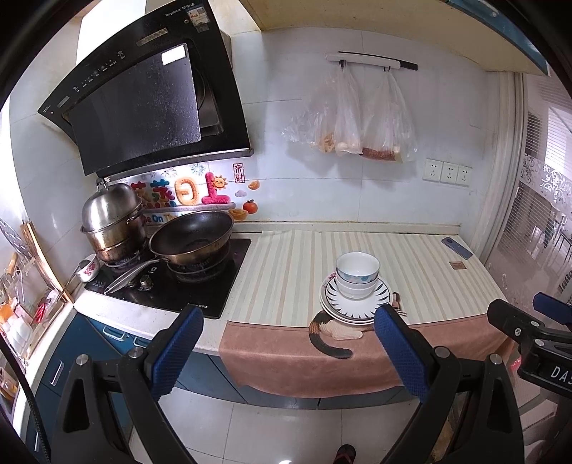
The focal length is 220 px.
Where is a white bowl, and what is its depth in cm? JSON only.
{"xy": [356, 266], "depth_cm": 54.2}
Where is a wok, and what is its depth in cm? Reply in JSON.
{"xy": [191, 237], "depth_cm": 75.6}
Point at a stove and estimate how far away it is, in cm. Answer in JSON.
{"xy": [157, 287], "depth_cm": 63.7}
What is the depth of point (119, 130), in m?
0.493
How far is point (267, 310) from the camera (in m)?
0.571
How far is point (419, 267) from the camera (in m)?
0.664
